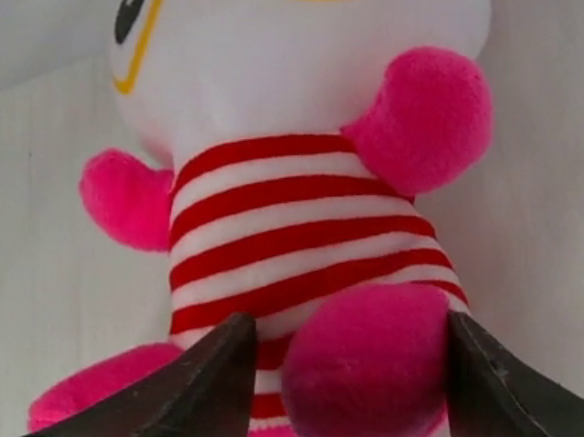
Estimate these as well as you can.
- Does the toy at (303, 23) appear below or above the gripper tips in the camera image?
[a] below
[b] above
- b
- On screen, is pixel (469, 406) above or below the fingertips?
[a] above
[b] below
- b
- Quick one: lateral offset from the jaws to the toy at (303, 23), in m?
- left: 0.011 meters
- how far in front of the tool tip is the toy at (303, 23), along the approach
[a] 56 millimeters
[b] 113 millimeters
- a
